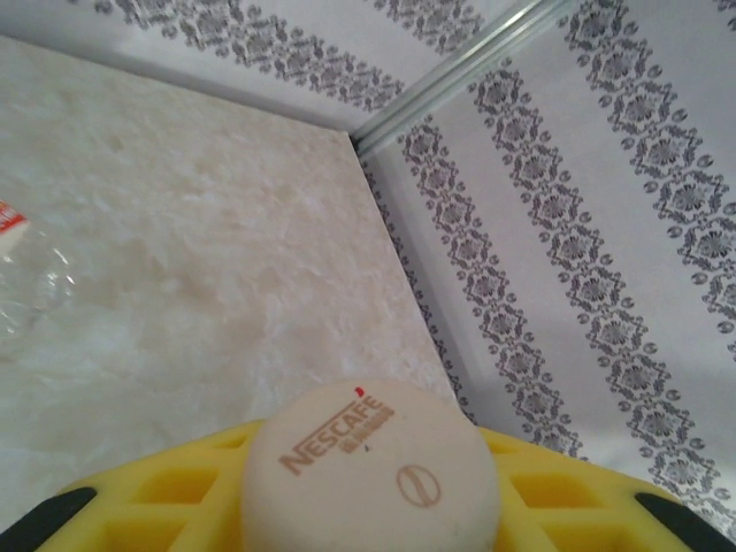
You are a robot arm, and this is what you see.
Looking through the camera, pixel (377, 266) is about 60cm away.
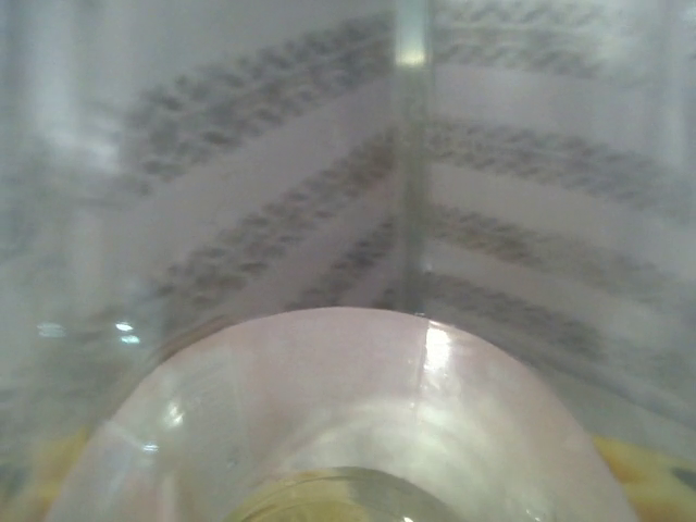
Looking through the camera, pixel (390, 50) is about 52cm away.
